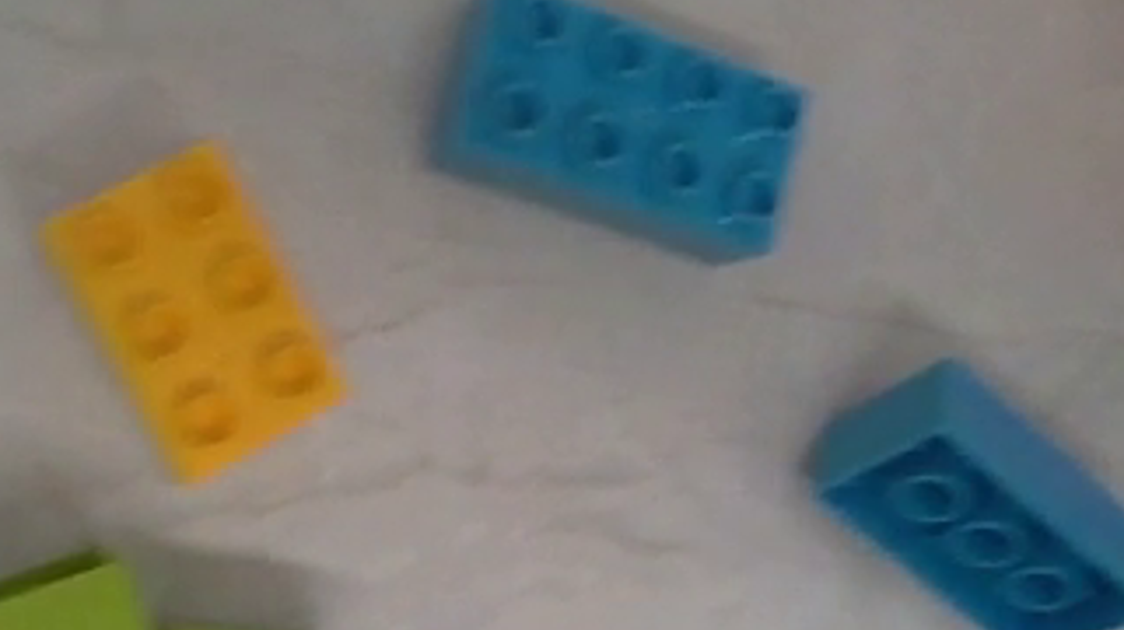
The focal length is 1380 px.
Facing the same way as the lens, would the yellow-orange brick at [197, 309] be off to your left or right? left
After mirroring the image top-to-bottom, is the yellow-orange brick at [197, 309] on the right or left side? left
